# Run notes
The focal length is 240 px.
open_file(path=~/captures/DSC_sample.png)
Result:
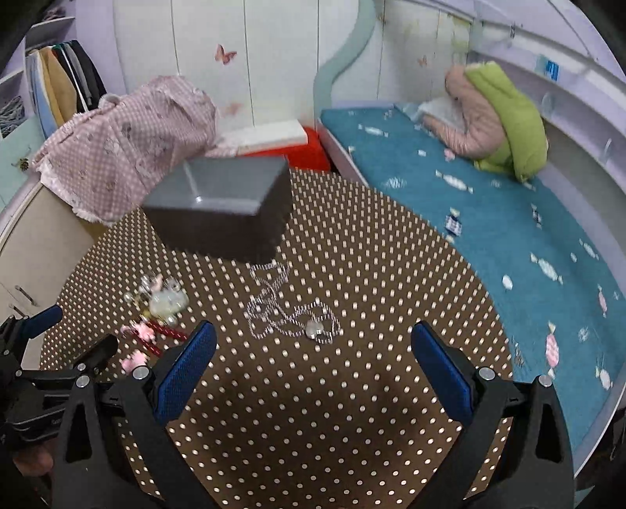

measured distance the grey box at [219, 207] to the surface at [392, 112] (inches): 60.1
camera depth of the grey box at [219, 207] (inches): 7.5
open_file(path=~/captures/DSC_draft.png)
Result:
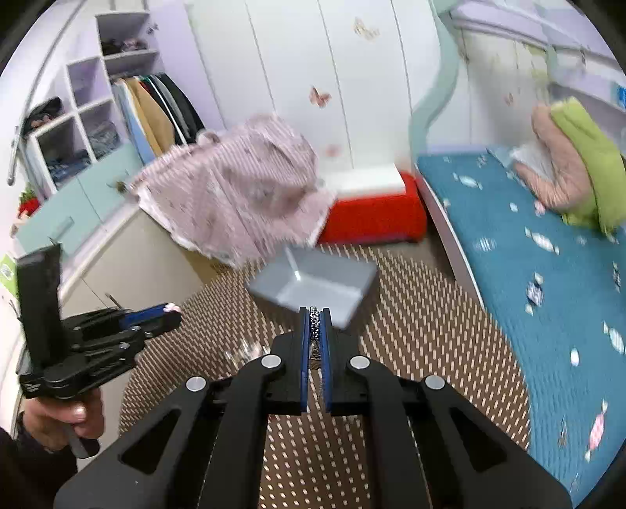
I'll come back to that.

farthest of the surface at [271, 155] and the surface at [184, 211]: surface at [271, 155]
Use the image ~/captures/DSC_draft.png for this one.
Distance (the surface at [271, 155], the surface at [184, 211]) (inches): 18.4
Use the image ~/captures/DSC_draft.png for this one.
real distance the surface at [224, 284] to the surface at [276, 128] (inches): 37.9
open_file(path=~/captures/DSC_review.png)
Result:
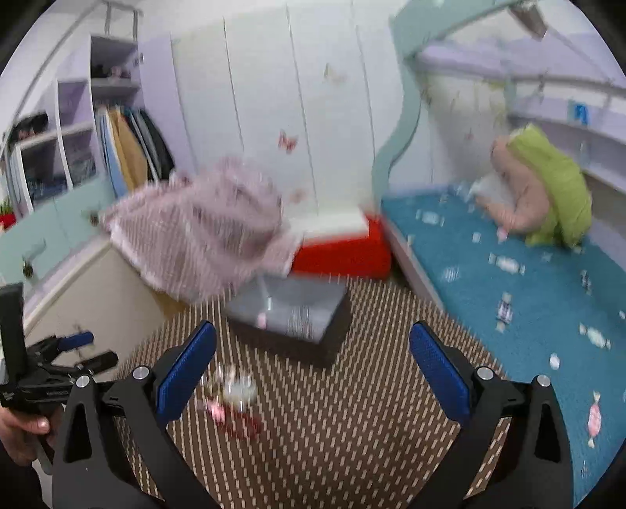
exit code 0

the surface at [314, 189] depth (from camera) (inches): 58.8
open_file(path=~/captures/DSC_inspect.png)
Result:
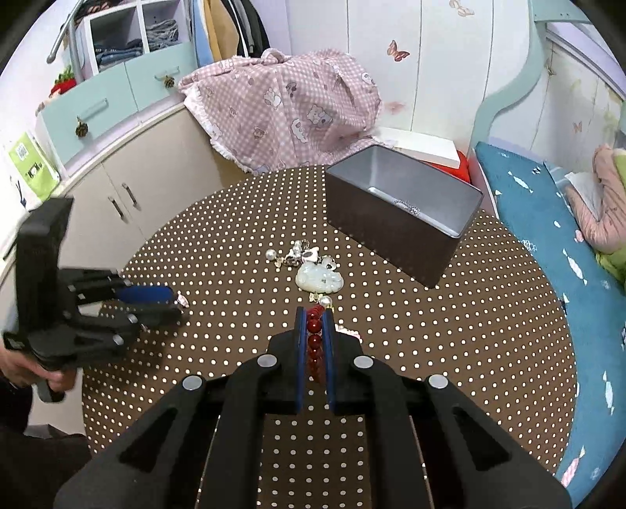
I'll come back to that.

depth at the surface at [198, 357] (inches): 7.2
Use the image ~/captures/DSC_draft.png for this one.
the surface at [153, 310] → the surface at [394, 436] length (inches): 8.8
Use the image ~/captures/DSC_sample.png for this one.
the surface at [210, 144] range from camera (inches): 41.4
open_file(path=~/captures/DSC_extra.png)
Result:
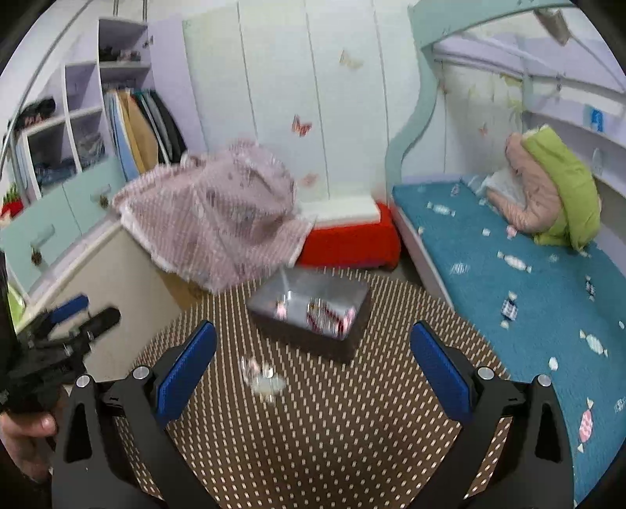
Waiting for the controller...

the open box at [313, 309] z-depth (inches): 14.5
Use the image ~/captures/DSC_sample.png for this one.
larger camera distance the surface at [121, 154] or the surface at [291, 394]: surface at [121, 154]
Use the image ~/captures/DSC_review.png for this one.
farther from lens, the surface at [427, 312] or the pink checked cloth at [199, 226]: pink checked cloth at [199, 226]
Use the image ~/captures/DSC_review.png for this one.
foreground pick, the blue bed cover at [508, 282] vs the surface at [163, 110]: blue bed cover at [508, 282]
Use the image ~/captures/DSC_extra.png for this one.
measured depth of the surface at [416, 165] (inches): 54.0
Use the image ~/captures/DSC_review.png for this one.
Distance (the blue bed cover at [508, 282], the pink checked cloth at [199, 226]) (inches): 45.5
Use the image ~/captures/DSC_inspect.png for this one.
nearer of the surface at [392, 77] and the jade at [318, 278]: jade at [318, 278]
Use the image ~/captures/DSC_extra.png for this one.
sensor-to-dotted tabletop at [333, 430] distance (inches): 8.4
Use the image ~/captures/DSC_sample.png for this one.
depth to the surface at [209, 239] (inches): 8.7
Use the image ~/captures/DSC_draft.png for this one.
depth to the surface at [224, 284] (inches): 16.6
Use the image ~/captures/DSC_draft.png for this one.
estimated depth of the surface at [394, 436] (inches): 1.7
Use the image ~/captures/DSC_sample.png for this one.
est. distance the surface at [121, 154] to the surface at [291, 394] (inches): 32.3
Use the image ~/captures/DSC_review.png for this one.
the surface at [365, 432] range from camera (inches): 7.5
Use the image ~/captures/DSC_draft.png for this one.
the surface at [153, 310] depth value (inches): 7.4
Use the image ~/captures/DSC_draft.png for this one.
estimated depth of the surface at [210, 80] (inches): 43.4
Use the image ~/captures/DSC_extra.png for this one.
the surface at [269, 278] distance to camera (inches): 13.7
